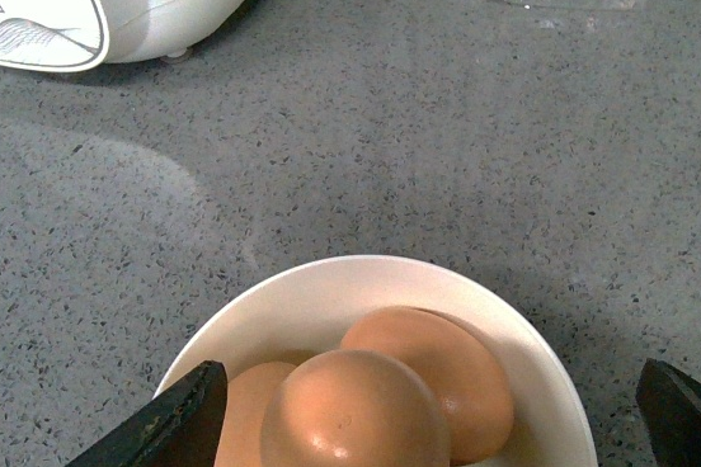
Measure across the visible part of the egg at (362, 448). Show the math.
Real size ≈ 3.8 cm
Edge pixels: (260, 448), (448, 448)
Size in pixels = 448 − 260 = 188 px
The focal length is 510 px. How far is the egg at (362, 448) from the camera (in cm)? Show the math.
Depth = focal length × real size / size in pixels = 510 × 3.8 / 188 = 10.3 cm
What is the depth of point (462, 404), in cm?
13.9
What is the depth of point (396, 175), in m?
0.23
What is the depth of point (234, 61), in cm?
28.5
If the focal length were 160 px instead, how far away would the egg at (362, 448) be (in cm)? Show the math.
Depth = focal length × real size / size in pixels = 160 × 3.8 / 188 = 3.2 cm
